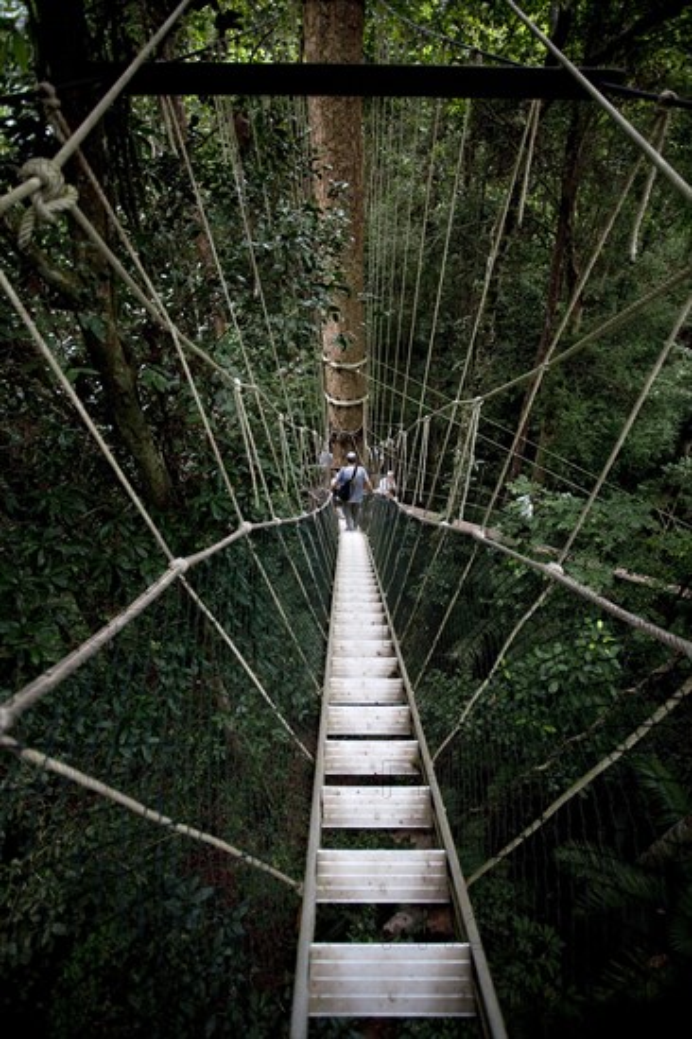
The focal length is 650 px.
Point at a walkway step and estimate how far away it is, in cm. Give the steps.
Location: (390, 981)
Edge pixels: (311, 979), (471, 983)
Span in pixels = sqrt((471 - 311)**2 + (983 - 979)**2) = 160 px
True span ~ 32.0 cm
Depth = focal length * true span / span in pixels = 650 * 32.0 / 160 = 130.0 cm
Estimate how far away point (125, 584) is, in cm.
151.4
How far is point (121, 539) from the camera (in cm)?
152.5
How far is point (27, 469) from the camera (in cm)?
142.5
